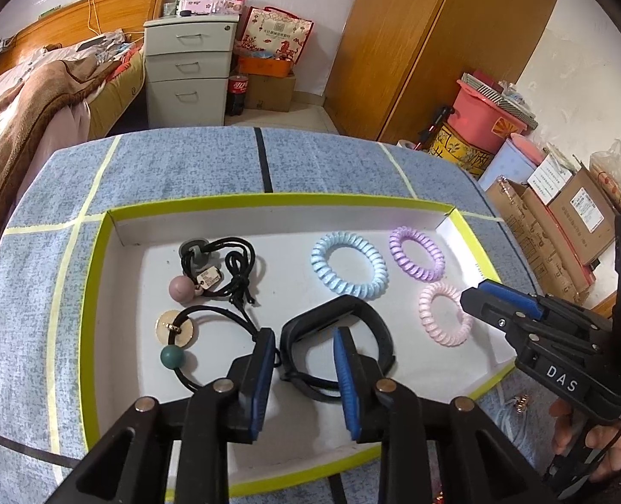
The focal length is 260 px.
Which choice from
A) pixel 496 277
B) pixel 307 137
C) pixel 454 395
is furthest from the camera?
pixel 307 137

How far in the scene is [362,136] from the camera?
1.113m

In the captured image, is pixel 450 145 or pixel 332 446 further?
pixel 450 145

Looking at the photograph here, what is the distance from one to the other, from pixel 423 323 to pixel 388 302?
0.031 metres

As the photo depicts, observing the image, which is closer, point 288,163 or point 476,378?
point 476,378

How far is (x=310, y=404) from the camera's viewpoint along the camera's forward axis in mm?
120

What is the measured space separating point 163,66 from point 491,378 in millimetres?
1313

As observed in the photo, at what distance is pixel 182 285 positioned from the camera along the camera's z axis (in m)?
0.129

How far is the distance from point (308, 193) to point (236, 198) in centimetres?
4.7

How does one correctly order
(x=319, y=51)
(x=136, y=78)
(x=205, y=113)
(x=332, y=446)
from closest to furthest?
(x=332, y=446) → (x=136, y=78) → (x=205, y=113) → (x=319, y=51)

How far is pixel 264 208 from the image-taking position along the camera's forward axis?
0.164 metres

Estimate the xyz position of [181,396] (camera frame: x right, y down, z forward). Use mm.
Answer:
(-65, 72, 106)

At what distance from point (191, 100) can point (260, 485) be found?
4.280 feet

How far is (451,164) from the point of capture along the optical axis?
0.354 meters

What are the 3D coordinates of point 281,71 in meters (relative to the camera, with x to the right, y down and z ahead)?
(-0.147, -0.979, 1.171)

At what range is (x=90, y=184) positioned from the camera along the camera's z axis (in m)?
0.165

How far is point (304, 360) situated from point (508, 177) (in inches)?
39.30

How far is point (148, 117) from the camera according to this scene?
954mm

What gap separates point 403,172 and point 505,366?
22.8 centimetres

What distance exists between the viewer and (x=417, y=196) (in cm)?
26.6

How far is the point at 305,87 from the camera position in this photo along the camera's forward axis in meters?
1.473

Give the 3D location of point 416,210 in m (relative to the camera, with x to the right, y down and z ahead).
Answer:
(0.090, -0.036, 0.209)

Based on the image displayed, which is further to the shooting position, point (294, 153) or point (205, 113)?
point (205, 113)
